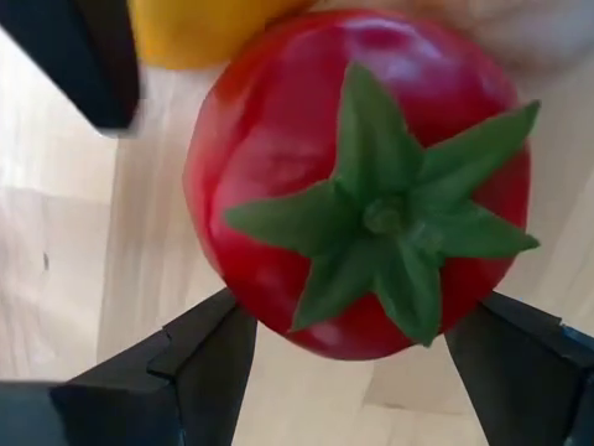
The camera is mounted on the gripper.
What's the straight-line gap from fingertip to the red tomato at 355,186? Report lengths in cm. 5.5 cm.
